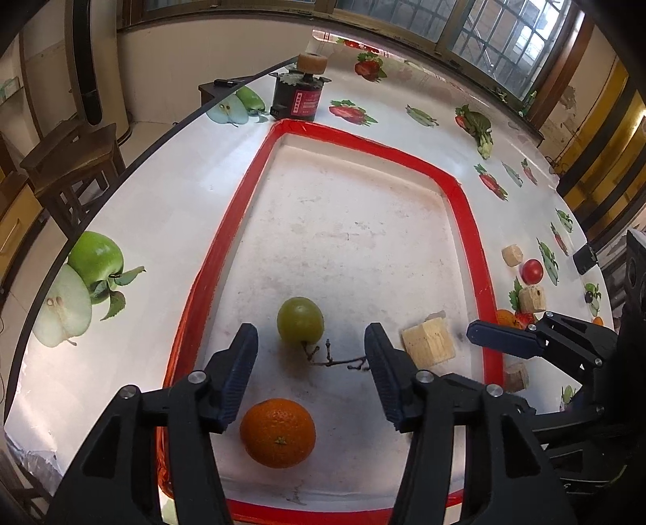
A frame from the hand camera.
Is it the red-rimmed white tray or the green grape that's farther from the camera? Answer in a sentence.
Answer:
From the camera's viewpoint, the farther of the red-rimmed white tray and the green grape is the red-rimmed white tray.
Can you tell whether the green grape is broader than 0.014 m? Write 1 for yes and 0 for no.
Answer:
1
What's the as-the-crow-flies distance from the red-rimmed white tray located at 335,217 to the green grape located at 299,320? Answer in a sentence.
Answer:
Measured point to point, the red-rimmed white tray located at 335,217 and the green grape located at 299,320 are 0.101 m apart.
